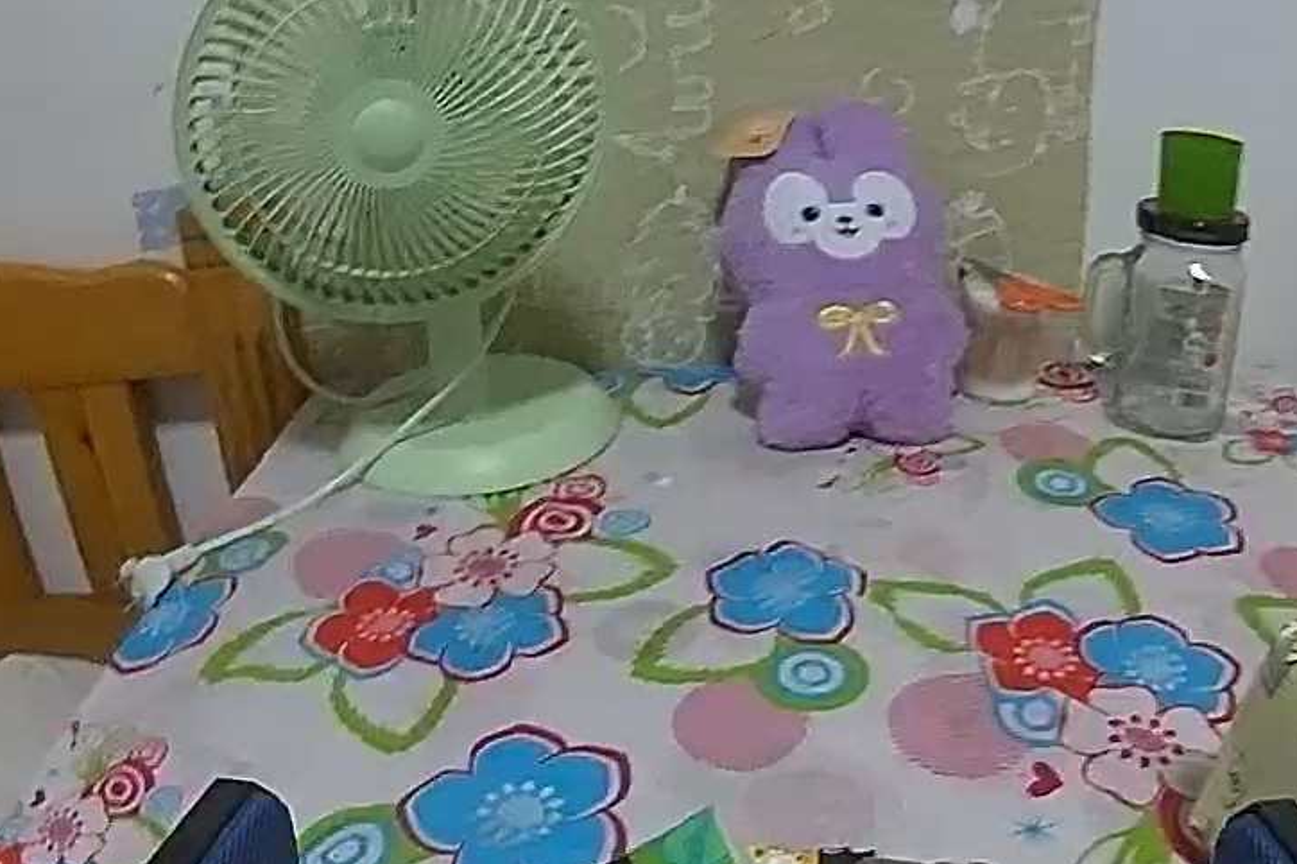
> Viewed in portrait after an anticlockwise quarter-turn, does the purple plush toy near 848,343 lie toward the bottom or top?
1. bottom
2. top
2. top
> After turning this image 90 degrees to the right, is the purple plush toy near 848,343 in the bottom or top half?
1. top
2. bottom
2. bottom
